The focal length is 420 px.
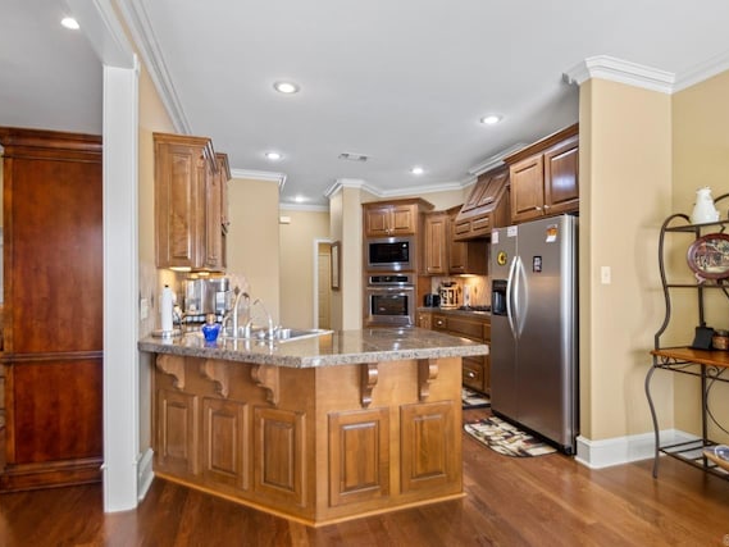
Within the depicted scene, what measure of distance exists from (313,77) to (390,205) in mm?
2961

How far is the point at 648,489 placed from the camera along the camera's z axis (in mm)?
2449

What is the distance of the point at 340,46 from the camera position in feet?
8.59

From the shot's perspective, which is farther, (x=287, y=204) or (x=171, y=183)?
(x=287, y=204)

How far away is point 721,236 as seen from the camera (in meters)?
2.57

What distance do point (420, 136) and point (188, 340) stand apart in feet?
9.58

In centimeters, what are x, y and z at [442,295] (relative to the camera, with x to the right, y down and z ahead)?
(113, 31, 597)

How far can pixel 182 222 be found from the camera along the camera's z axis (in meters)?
2.92

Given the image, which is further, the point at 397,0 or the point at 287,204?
the point at 287,204

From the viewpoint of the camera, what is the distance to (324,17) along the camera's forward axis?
2331 millimetres

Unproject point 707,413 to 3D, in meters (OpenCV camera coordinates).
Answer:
(2.40, 0.98, 2.84)

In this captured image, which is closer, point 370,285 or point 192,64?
point 192,64

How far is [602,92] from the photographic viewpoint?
2828 millimetres

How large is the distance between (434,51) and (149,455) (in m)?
3.11

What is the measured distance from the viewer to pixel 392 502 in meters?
2.26

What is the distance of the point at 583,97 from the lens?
9.46 ft

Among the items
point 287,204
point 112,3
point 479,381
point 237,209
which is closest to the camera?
point 112,3

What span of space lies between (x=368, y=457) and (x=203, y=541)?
0.87m

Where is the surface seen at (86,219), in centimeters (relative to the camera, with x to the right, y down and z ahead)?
(-174, -34, 267)

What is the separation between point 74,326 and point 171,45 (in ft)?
6.03

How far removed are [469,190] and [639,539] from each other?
15.2 ft

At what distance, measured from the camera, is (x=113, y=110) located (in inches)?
91.4

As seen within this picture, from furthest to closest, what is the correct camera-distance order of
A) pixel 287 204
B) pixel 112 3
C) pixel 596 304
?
pixel 287 204
pixel 596 304
pixel 112 3
